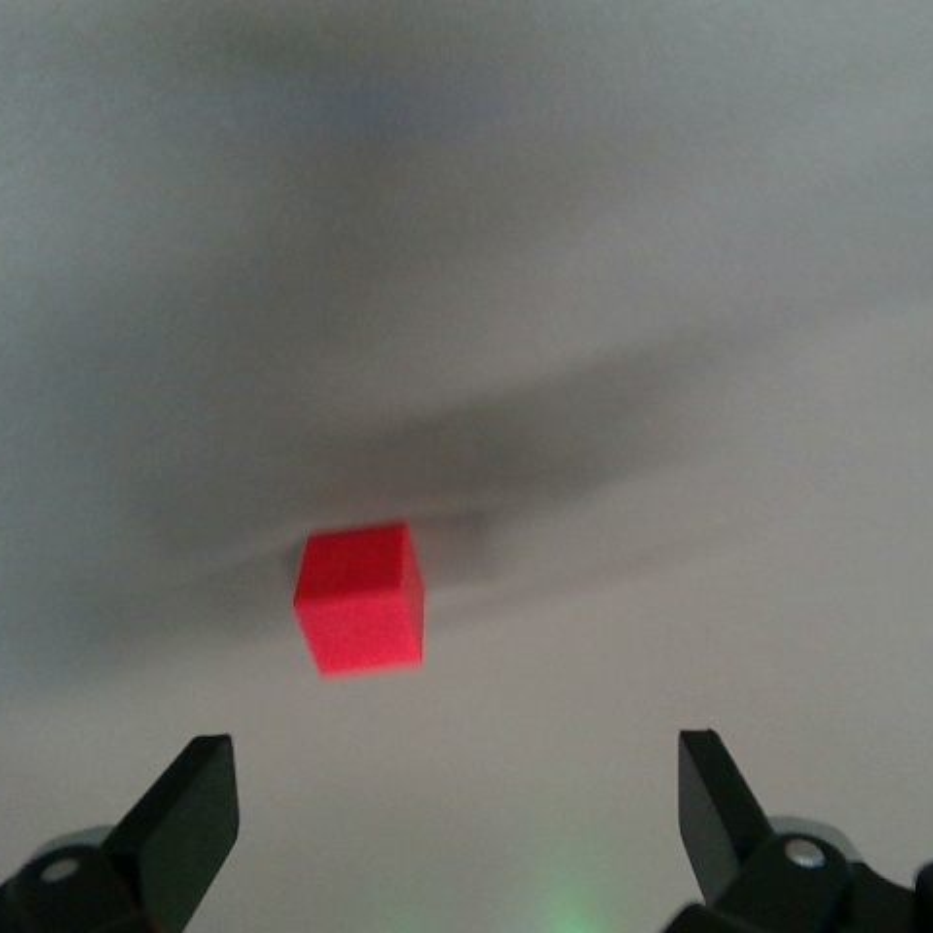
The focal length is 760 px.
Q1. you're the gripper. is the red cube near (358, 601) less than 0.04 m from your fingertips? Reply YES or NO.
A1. NO

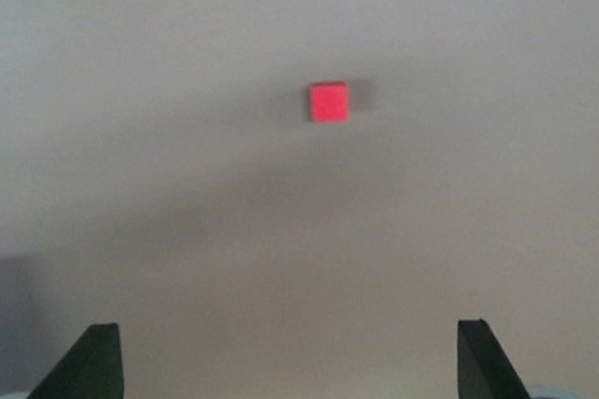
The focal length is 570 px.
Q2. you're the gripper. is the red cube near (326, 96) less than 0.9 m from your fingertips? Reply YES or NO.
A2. YES

